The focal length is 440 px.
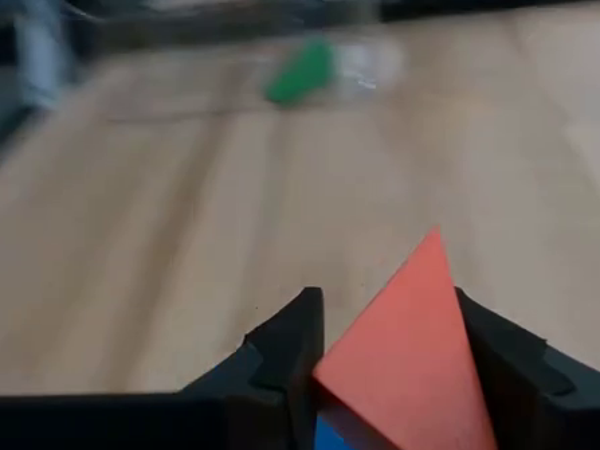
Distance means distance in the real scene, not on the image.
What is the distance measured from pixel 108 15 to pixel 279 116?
0.903 feet

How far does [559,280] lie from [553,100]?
165 mm

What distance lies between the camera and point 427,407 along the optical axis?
6.9cm

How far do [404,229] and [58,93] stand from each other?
1.215 ft

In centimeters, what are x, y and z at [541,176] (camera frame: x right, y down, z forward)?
(14.0, -2.8, 23.8)

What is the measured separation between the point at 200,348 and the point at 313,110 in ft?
0.67

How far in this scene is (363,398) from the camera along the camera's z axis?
7.0 cm

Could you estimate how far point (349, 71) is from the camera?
371 millimetres

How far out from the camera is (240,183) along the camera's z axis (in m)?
0.28

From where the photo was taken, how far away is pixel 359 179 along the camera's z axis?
26.5cm

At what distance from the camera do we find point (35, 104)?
42.4 cm

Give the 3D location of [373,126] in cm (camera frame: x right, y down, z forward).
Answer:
(5.3, -6.9, 30.4)

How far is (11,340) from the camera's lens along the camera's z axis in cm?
22.5

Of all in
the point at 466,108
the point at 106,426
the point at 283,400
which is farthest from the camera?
the point at 466,108

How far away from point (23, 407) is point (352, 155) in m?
0.26

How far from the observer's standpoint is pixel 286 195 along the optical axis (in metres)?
0.27

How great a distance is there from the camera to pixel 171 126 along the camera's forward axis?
1.158ft

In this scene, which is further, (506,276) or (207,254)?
(207,254)

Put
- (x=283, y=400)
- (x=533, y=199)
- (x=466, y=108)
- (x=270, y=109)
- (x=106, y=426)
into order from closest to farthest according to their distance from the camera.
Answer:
(x=106, y=426)
(x=283, y=400)
(x=533, y=199)
(x=466, y=108)
(x=270, y=109)

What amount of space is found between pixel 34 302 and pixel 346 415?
22.2 centimetres

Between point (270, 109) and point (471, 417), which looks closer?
point (471, 417)

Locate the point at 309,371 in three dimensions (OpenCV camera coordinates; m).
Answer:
(0.002, 0.026, 0.077)

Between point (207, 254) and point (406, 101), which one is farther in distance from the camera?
point (406, 101)
